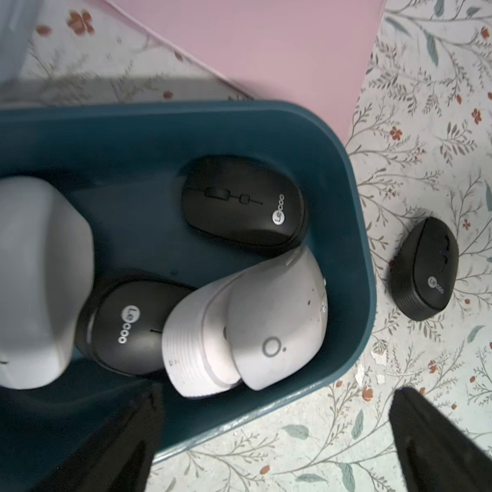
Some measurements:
distance from camera to the black mouse at x=424, y=269? -> 24.3 centimetres.
What lateral offset separates the pink folder at x=290, y=50 from the gripper's fingertips? -> Right: 1.6 centimetres.
how far left or right do the fingers have to go to be in line with the black mouse at x=424, y=269 -> Right: 13.5 centimetres.
Report the pink folder at x=290, y=50's offset above or below the gripper's aim line in the tool frame. -> Up: 12.2 centimetres.
Along the direction of approach, how far does the pink folder at x=290, y=50 lie ahead of the tips? -> 22.4 centimetres.
